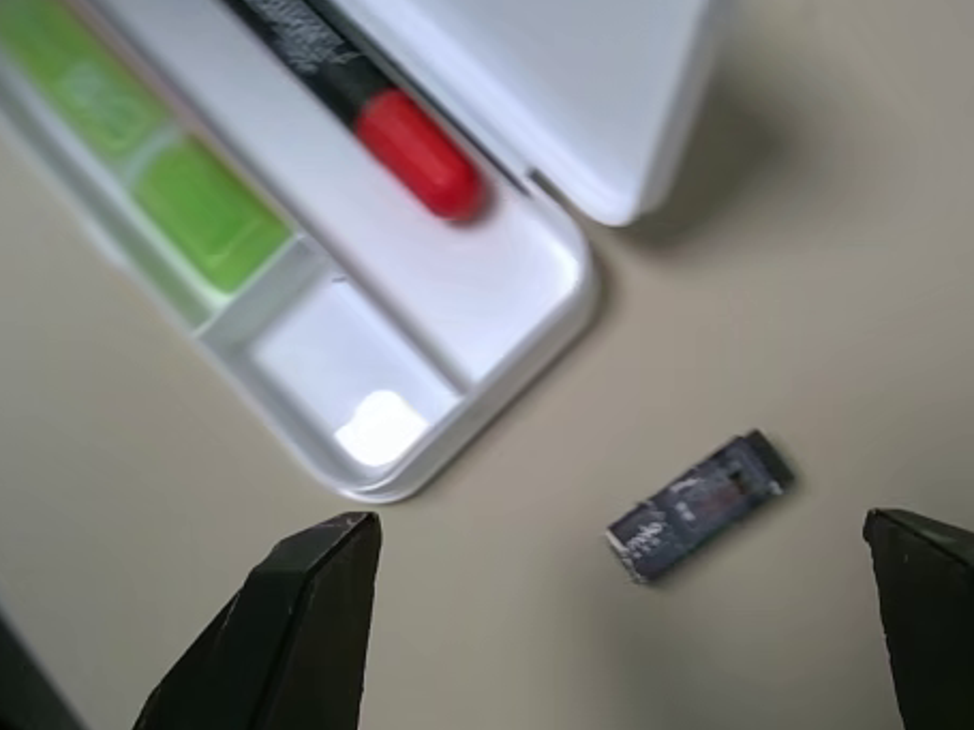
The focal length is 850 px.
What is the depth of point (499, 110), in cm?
20.4
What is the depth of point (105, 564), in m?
0.217
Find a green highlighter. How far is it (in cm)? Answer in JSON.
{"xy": [212, 217], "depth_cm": 21.3}
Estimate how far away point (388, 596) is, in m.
0.209
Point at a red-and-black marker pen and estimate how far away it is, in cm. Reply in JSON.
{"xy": [397, 131], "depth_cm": 20.6}
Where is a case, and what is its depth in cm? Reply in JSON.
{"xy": [373, 324], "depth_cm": 21.5}
